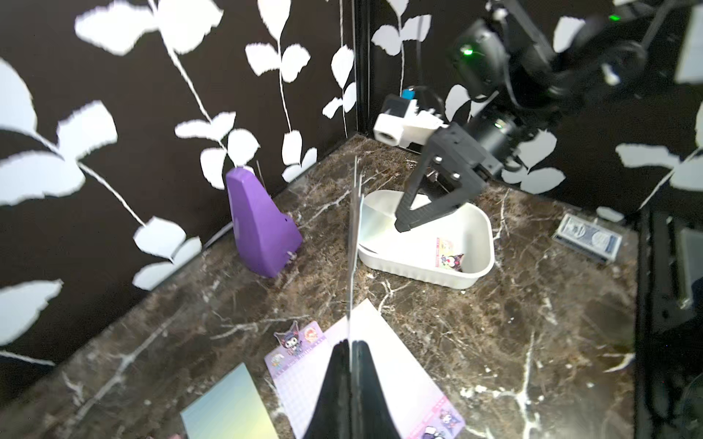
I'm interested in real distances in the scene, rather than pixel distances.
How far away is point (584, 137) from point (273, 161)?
2.346ft

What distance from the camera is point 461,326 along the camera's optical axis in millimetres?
405

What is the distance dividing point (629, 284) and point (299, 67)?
2.543 feet

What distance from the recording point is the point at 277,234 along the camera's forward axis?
463 millimetres

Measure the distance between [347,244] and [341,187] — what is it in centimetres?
17.9

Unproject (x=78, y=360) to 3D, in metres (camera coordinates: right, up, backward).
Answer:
(-0.438, -0.227, -0.402)

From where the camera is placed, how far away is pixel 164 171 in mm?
458

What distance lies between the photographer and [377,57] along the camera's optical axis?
728 millimetres

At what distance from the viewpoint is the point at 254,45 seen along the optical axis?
491 millimetres

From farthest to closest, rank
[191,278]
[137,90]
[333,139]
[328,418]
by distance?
[333,139]
[191,278]
[137,90]
[328,418]

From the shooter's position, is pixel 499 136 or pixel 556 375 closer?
pixel 499 136

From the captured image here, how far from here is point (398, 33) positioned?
653 millimetres

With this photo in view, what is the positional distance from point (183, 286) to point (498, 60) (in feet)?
1.937

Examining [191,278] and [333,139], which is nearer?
[191,278]

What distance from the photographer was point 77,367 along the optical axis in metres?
0.396

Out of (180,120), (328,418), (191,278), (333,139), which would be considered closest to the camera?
(328,418)

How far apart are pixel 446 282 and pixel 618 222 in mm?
481

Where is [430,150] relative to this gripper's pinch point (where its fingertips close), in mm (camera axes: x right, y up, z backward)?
(79, 105, -133)

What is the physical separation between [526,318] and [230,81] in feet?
2.191

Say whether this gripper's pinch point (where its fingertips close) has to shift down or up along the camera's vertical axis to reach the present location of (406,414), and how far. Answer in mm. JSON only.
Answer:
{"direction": "down", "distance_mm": 206}

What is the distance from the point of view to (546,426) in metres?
0.319

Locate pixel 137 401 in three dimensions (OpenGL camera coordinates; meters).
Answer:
(-0.305, -0.260, -0.362)

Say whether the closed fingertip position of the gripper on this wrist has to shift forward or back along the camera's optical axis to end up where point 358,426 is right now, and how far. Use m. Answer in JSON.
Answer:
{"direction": "back", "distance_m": 0.035}

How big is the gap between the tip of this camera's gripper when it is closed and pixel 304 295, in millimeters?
382

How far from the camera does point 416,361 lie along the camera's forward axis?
1.233 feet

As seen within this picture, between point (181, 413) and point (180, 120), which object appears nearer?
point (181, 413)

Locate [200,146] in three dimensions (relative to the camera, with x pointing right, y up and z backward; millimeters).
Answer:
(-287, 123, -488)
